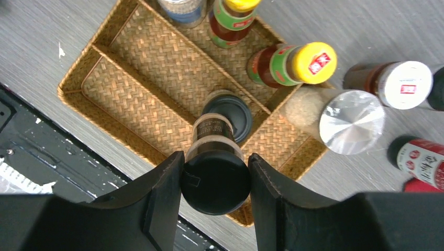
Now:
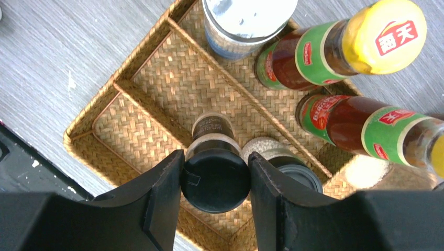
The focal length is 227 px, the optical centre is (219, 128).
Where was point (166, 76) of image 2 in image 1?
[138, 42]
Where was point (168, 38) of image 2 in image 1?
[137, 11]
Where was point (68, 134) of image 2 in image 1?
[61, 88]
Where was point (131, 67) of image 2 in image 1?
[107, 34]
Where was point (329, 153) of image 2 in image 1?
[275, 100]
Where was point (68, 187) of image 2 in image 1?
[66, 140]
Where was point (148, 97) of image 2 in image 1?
[125, 60]
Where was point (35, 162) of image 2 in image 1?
[38, 119]
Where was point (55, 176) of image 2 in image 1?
[54, 130]
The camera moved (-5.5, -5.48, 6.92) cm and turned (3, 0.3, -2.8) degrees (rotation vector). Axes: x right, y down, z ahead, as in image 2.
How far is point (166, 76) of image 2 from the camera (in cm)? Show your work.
Same point in image 1: (138, 42)
Lens distortion: small
With the camera's turn undone = (138, 42) rotated by (-3, -0.3, 2.8) degrees = (142, 51)
Parallax in y = 51 - 76 = -25 px
Pixels from centre = 51 - 128 = -77 px
Depth = (focal length × move down - pixels from centre × move ahead) / parallax = (227 × (-5.48) - (-77) × 6.92) / (-25) = (-1243.96 - (-532.84)) / (-25) = -711.12 / (-25) = 28.4 cm
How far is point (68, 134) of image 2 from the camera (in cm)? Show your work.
Same point in image 1: (61, 88)
Lens distortion: small
With the camera's turn undone = (61, 88) rotated by (-3, -0.3, 2.8) degrees = (62, 92)
Parallax in y = 92 - 134 = -42 px
Pixels from centre = 92 - 128 = -36 px
Depth = (focal length × move down - pixels from centre × move ahead) / parallax = (227 × (-5.48) - (-36) × 6.92) / (-42) = (-1243.96 - (-249.12)) / (-42) = -994.84 / (-42) = 23.7 cm
